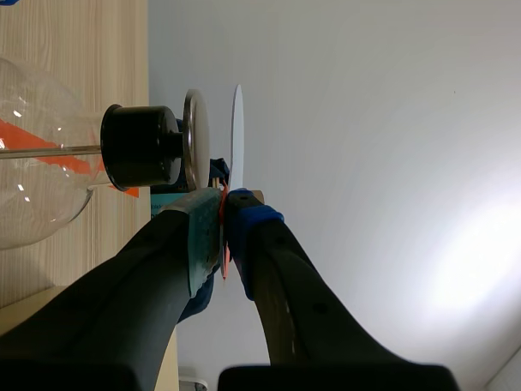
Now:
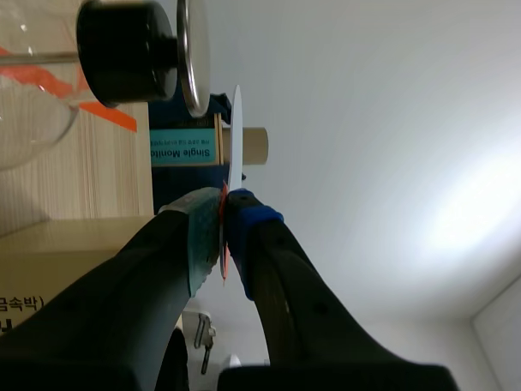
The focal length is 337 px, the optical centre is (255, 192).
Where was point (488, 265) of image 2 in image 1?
[494, 323]
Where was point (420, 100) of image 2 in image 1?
[407, 161]
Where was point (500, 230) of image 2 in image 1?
[501, 285]
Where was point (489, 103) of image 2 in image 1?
[472, 162]
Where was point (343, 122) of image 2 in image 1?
[335, 182]
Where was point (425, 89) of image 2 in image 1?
[411, 150]
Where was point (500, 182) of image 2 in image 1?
[493, 236]
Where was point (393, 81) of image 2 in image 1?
[380, 143]
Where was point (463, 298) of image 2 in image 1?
[474, 361]
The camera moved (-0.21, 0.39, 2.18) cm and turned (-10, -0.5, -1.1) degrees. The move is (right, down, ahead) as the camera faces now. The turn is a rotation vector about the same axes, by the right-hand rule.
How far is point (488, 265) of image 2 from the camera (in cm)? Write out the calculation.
Same point in image 1: (494, 323)
Lens distortion: small
With the camera's turn undone = (494, 323) rotated by (10, 0.5, 1.1) degrees = (484, 264)
Shift in x = 484 - 488 = -4 px, too small to triangulate
Depth ~ 173.8 cm
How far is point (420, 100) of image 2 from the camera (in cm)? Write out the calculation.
Same point in image 1: (407, 161)
Lens distortion: small
With the camera's turn undone = (407, 161) rotated by (10, 0.5, 1.1) degrees = (417, 103)
Shift in x = 417 - 420 = -3 px, too small to triangulate
Depth ~ 106.4 cm
